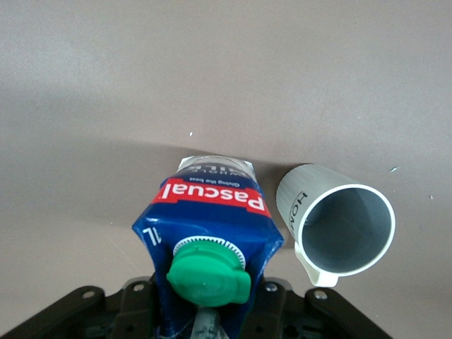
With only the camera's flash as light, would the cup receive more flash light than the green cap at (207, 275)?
no
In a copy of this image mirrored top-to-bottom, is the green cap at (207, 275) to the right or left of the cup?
left
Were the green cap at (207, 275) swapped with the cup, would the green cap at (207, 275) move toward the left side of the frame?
no
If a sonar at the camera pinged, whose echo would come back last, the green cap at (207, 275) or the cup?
the cup
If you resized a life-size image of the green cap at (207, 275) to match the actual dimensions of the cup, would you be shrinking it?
no
